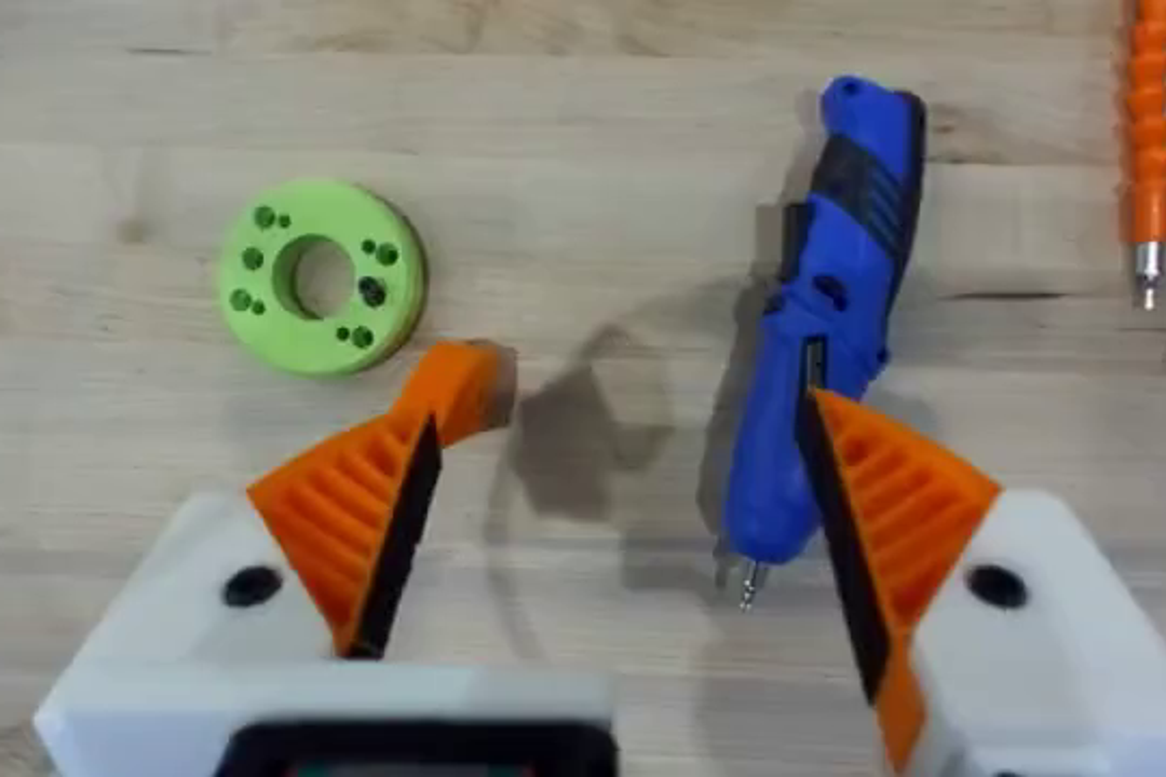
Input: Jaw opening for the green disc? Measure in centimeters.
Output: Roughly 9.2 centimeters.
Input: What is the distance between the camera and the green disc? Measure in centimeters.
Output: Roughly 35.0 centimeters.
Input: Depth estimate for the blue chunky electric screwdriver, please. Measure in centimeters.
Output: Roughly 32.2 centimeters.
